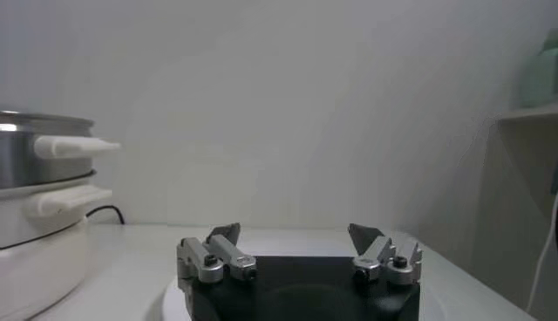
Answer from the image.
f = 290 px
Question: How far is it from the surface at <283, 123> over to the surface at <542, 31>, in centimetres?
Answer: 65.0 cm.

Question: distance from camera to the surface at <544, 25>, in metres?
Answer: 0.671 m.

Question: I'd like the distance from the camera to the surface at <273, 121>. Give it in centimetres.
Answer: 65.1 cm.

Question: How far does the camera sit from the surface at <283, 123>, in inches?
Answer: 25.7 in.

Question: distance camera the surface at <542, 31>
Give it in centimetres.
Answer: 67.2 cm.

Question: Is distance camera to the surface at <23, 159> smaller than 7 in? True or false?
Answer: False.

